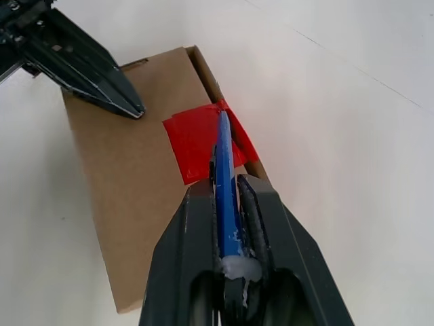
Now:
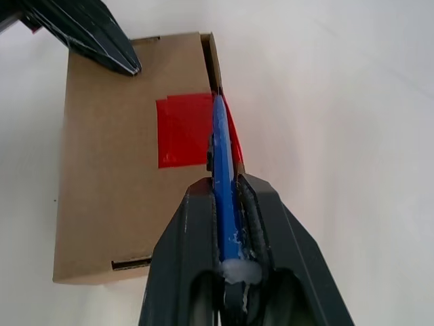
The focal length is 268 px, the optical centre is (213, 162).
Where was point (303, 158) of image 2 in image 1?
[301, 175]
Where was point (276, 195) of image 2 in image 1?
on the gripper
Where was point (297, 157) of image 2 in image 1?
[295, 174]
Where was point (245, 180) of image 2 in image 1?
on the gripper
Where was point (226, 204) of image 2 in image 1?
on the gripper
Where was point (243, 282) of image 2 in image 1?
on the gripper
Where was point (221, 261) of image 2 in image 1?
on the gripper
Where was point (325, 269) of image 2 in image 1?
on the gripper
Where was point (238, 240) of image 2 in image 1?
on the gripper
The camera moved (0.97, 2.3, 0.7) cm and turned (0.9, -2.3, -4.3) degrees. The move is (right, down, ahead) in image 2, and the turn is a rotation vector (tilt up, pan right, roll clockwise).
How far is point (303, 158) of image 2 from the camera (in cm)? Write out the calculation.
Same point in image 1: (301, 175)
Lens distortion: small
With the camera's turn undone = (301, 175) rotated by (-0.9, 2.3, 4.3) degrees = (312, 187)
Parallax in y = 187 − 158 = 29 px
Pixels from centre = 187 − 162 = 25 px
Depth = (focal length × move down − pixels from centre × move ahead) / parallax = (268 × 2.3 − 25 × 0.7) / 29 = (616.4 − 17.5) / 29 = 598.9 / 29 = 20.7 cm
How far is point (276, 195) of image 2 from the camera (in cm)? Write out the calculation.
Same point in image 1: it moves with the camera, so can't triangulate
Estimated depth ≈ 7.3 cm
